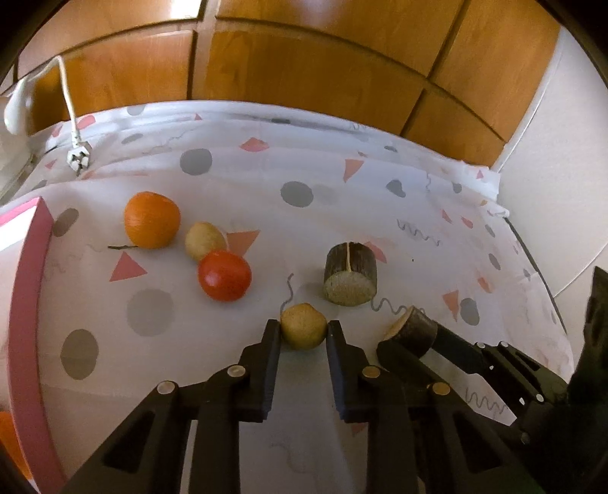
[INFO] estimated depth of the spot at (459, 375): 13.7 cm
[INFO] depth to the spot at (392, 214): 23.5 cm
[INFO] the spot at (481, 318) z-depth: 18.2 cm
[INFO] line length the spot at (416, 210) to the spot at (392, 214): 5.1 cm
